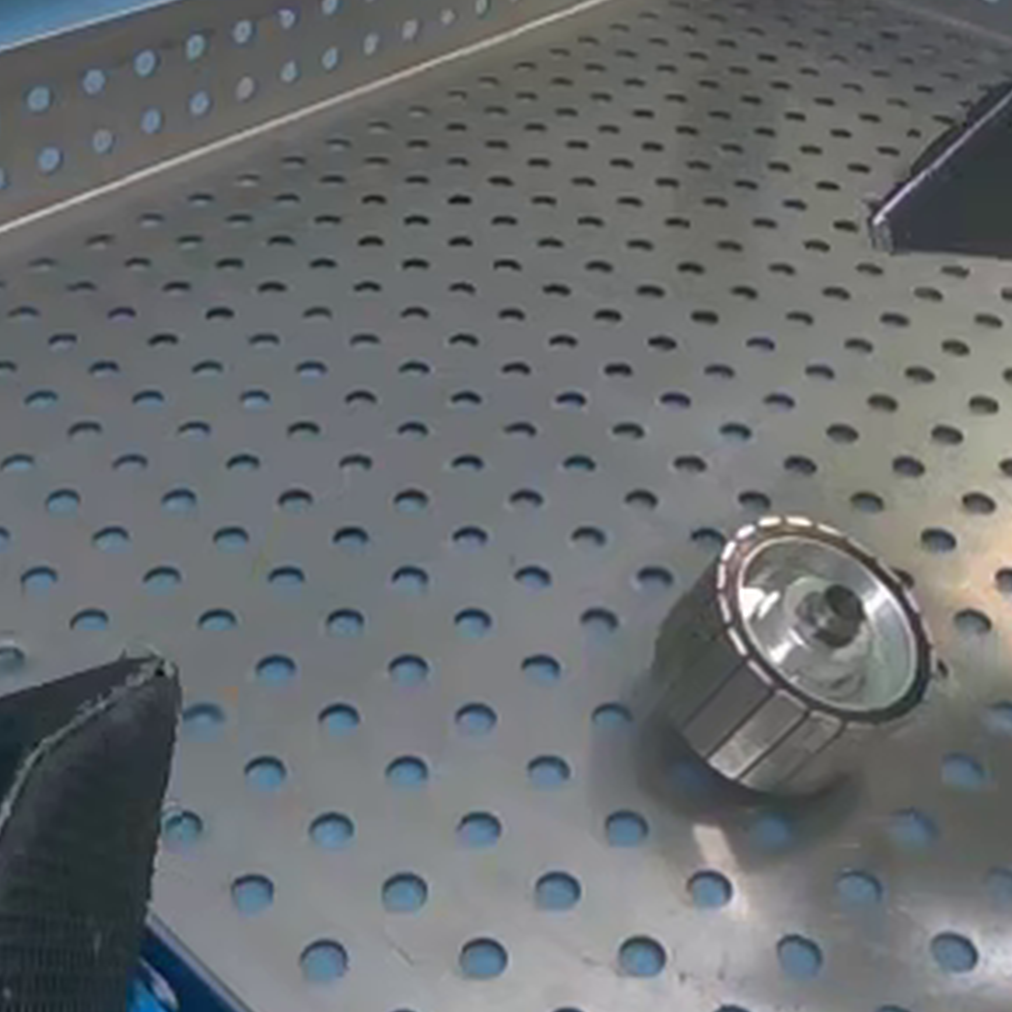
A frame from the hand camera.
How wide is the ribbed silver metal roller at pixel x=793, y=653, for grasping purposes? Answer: 4.1 cm
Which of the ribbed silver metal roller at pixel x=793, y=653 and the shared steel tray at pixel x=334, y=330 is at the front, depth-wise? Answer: the ribbed silver metal roller
